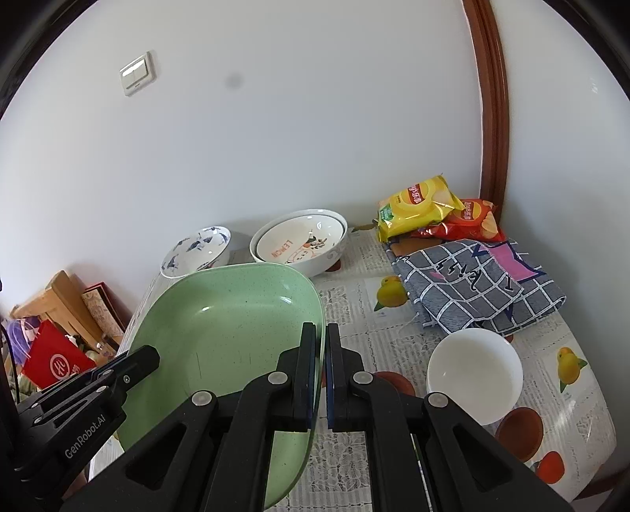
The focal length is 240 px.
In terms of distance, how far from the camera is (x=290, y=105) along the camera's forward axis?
1.368 ft

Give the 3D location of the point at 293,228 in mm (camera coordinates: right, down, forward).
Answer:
(-62, -91, 544)

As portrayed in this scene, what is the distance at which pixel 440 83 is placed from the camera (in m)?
0.387

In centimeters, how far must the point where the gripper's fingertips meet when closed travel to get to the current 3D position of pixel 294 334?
2.2

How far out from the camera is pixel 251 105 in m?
0.404

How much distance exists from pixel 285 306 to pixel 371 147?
466mm

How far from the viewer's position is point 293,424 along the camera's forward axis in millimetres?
64

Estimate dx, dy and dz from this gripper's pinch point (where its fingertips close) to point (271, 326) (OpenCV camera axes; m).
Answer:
(-0.032, 0.001, 0.020)

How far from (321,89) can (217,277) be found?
448mm

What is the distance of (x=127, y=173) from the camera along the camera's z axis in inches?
17.00

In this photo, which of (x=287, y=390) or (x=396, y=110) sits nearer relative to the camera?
(x=287, y=390)

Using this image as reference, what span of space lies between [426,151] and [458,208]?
20.4 centimetres

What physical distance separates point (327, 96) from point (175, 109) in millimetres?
331

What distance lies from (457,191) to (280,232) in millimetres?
484

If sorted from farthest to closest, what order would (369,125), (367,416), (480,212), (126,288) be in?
(126,288)
(369,125)
(480,212)
(367,416)

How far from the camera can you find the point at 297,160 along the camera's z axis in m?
0.496

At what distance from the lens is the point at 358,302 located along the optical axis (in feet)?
1.305

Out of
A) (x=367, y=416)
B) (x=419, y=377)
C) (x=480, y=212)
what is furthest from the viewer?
(x=480, y=212)

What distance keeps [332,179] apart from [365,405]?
0.523 m

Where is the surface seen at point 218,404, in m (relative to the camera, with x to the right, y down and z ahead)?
(-0.034, 0.045, 0.066)

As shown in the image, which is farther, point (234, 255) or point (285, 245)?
point (234, 255)

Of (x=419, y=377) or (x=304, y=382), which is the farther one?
(x=419, y=377)

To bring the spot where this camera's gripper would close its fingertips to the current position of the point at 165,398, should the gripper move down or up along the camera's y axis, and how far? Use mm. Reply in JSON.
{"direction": "down", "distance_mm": 55}

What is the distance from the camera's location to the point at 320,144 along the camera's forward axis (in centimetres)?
47.8

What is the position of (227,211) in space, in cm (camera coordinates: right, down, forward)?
(-22.6, -13.7, 54.8)

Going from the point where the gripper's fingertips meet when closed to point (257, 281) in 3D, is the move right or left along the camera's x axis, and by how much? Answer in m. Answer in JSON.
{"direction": "left", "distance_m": 0.043}

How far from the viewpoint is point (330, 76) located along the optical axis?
1.255ft
